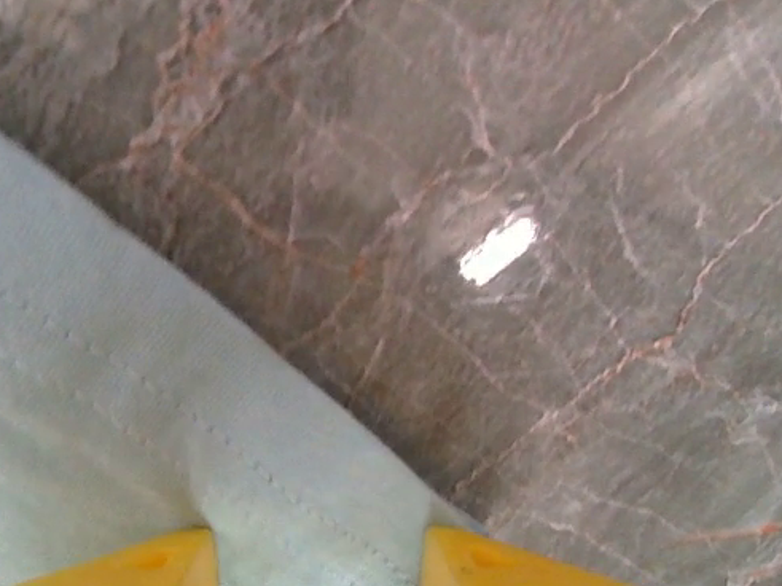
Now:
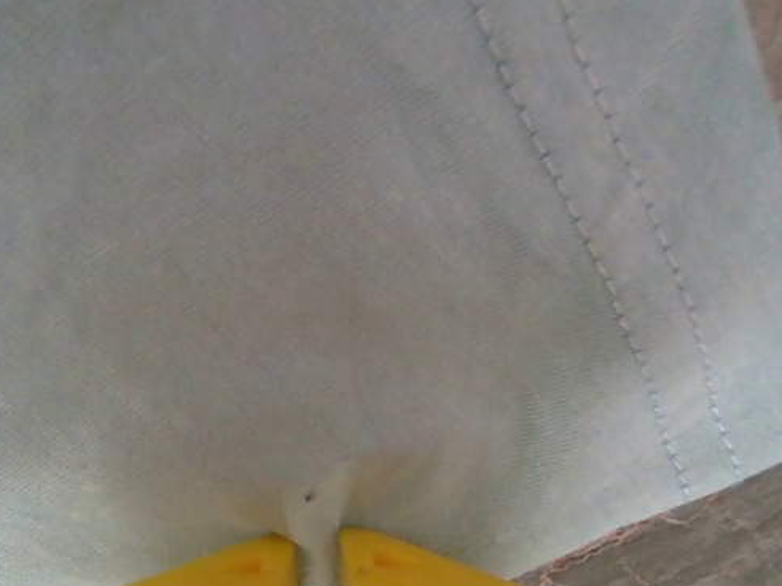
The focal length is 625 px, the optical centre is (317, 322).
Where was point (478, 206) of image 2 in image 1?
[119, 452]
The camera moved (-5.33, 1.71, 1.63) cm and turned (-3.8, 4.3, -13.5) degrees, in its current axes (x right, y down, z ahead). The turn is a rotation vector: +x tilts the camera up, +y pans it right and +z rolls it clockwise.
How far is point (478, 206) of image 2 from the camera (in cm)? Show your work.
Match in image 1: (119, 452)
Lens distortion: small
Without the rotation = (119, 452) rotated by (3.8, -4.3, 13.5) degrees = (48, 357)
Parallax in x = 48 - 478 = -430 px
Pixels from centre = 48 - 317 = -269 px
Depth = (focal length * move right - pixels from centre * move ahead) / parallax = (625 * (-5.33) - (-269) * 1.63) / (-430) = (-3331.25 - (-438.47)) / (-430) = -2892.78 / (-430) = 6.7 cm
